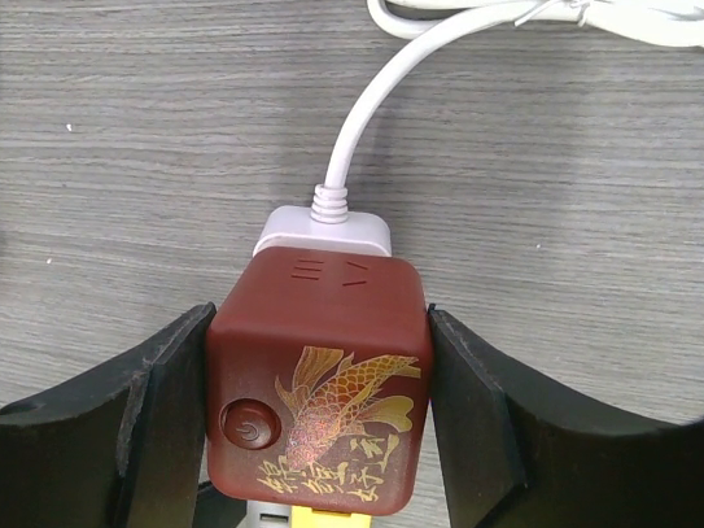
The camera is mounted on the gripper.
### Checking: how far is pixel (574, 410) from my camera right now? Give it in inches.
The distance between the lens and pixel (574, 410) is 3.1 in.

### Pixel (263, 318) and pixel (504, 123): how much farther off is the second one? Give it in inches.
The camera's distance to pixel (504, 123) is greater than its distance to pixel (263, 318) by 2.7 in.

### How far does the camera sit from pixel (355, 511)? Give it in inches.
In camera coordinates, pixel (355, 511) has a depth of 5.4 in.

